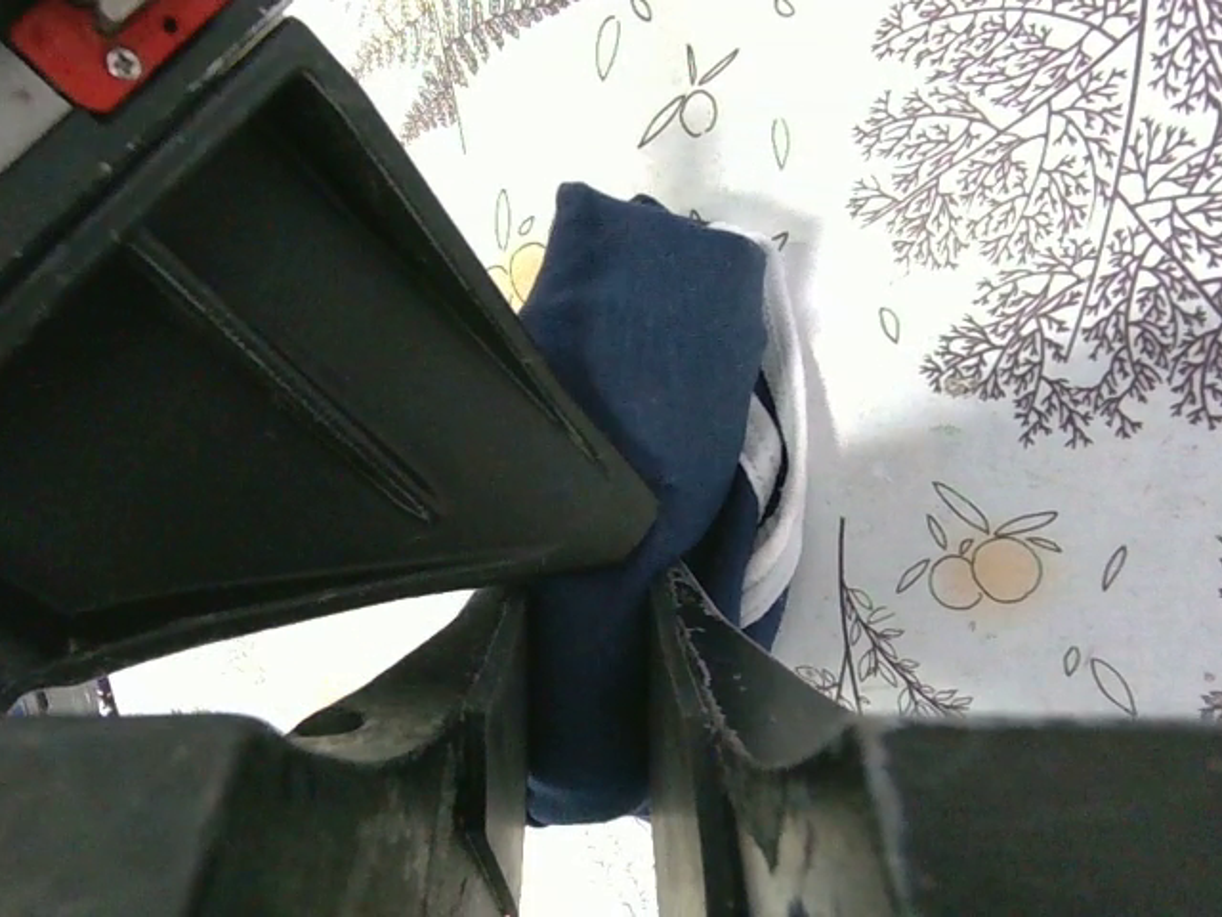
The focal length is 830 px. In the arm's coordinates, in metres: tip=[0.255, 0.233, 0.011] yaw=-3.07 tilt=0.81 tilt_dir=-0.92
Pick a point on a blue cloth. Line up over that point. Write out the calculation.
Blue cloth: pixel (640, 316)
Where the gripper would land: (619, 552)
Error right in the image: about 0.016 m
Error up in the image: about 0.046 m
Image right, in the arm's axes = (cos(yaw), sin(yaw)) = (cos(-3.07), sin(-3.07)) = (-0.997, -0.072)
Image up, in the arm's axes = (-sin(yaw), cos(yaw)) = (0.072, -0.997)
Move = error right * image right + error up * image up = 0.016 * (-0.997, -0.072) + 0.046 * (0.072, -0.997) = (-0.013, -0.047) m
Target = tip + move = (0.255, 0.233) + (-0.013, -0.047) = (0.242, 0.186) m
Distance to move = sqrt((-0.013)^2 + (-0.047)^2) = 0.049 m
Lined up before the move (within 0.02 m)? 0.049 >= 0.02, so no
